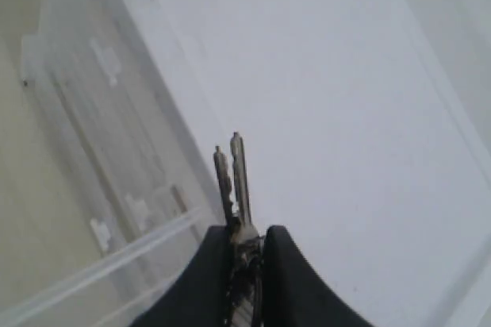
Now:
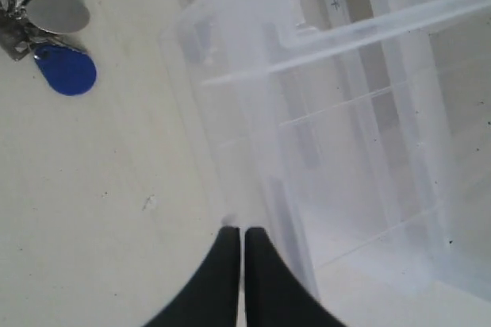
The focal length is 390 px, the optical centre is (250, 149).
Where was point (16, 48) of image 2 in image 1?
out of view
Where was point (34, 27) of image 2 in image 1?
out of view
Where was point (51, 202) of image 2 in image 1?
out of view
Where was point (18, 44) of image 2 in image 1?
out of view
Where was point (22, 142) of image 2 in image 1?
out of view
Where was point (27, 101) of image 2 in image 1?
out of view
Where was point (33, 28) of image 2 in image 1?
out of view
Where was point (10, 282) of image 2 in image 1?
out of view
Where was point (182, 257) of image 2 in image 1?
out of view
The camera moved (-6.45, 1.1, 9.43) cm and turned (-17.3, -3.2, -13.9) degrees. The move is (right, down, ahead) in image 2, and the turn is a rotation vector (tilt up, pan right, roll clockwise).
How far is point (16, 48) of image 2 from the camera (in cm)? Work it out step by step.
In image 1: out of view, so can't triangulate
Estimated depth ~ 25.3 cm
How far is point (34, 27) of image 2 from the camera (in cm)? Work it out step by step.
In image 1: out of view, so can't triangulate
Estimated depth ~ 25.6 cm
